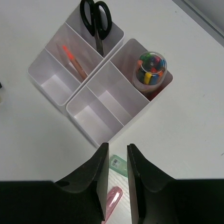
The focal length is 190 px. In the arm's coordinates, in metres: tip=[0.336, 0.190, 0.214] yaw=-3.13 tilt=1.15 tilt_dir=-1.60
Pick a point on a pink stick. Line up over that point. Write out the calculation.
Pink stick: pixel (73, 62)
Where the gripper would land: (106, 165)
Gap right in the picture ≈ -0.067 m
Gap up in the picture ≈ 0.180 m
Picture right, in the arm's axes = (cos(yaw), sin(yaw)) = (cos(-3.13), sin(-3.13)) = (-1.000, -0.012)
Picture up, in the arm's axes = (-sin(yaw), cos(yaw)) = (0.012, -1.000)
Move = gap right · picture right + gap up · picture up = -0.067 · (-1.000, -0.012) + 0.180 · (0.012, -1.000) = (0.069, -0.179) m
Goal = tip + move = (0.336, 0.190) + (0.069, -0.179) = (0.405, 0.011) m
Length of the move = √(0.069² + (-0.179)²) = 0.192 m
Lined up before moving (within 0.02 m)? 0.192 ≥ 0.02, so no
